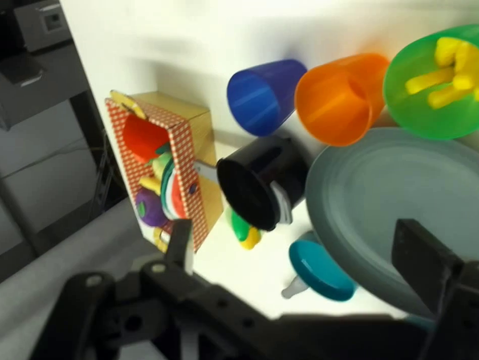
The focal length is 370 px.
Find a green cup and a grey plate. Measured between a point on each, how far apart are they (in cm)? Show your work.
Green cup: at (446, 123), depth ≈ 29.2 cm
Grey plate: at (397, 176), depth ≈ 42.4 cm
Gap in the image plane ≈ 4.6 cm
Depth gap = 42.4 − 29.2 = 13.2 cm
Distance = √(gap in the image plane² + depth gap²) = √(4.6² + 13.2²) = 14.0 cm
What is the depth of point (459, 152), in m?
0.35
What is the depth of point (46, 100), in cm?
221.7
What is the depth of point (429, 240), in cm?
13.4
